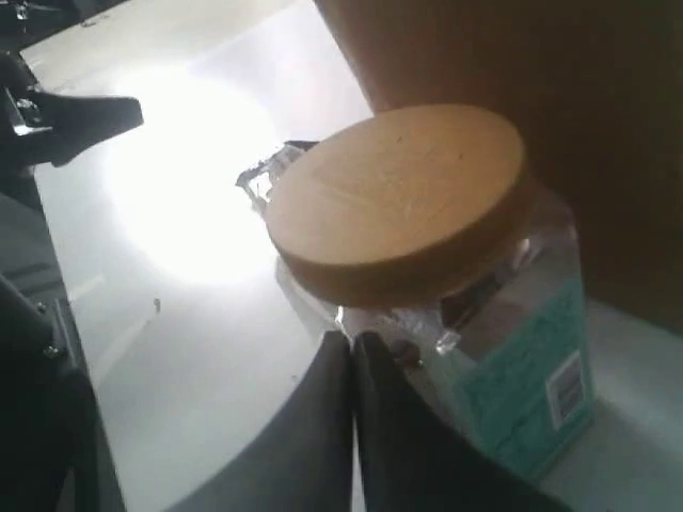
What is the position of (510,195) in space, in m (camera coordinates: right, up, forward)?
(0.049, 0.011, 0.152)

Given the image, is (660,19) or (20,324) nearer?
(660,19)

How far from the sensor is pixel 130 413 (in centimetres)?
36.0

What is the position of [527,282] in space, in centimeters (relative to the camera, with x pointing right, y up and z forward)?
(6.3, -1.6, 17.8)

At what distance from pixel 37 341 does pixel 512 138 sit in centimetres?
36.6

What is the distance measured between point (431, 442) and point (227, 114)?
69.2cm

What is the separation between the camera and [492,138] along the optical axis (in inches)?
6.97

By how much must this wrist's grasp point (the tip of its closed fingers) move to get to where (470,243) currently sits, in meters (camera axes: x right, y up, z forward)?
(0.037, 0.029, 0.027)

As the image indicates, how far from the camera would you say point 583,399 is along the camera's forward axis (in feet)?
0.794

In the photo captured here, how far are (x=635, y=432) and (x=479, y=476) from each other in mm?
239

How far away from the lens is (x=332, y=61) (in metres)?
0.756

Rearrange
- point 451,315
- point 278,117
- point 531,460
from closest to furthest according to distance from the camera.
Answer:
point 451,315, point 531,460, point 278,117

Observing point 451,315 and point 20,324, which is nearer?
point 451,315

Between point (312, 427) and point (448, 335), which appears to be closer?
point (312, 427)

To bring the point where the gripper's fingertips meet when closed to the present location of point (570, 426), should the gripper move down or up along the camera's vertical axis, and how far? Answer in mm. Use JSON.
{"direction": "down", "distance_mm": 58}

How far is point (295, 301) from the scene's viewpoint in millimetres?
407

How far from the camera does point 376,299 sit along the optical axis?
156 mm

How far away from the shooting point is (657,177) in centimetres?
21.5

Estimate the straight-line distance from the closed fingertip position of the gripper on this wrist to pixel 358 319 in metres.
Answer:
0.052

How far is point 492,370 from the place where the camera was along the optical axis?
0.614 feet

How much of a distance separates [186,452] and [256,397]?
5.2cm

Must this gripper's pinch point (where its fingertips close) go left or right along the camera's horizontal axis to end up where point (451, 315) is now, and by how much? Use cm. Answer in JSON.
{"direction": "right", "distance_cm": 3.6}

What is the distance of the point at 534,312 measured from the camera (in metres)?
0.186

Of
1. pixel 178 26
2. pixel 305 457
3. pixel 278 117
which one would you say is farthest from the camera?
pixel 178 26

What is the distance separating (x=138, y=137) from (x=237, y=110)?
0.556ft

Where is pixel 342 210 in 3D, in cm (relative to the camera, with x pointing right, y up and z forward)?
(0.1, 0.8, 17.1)
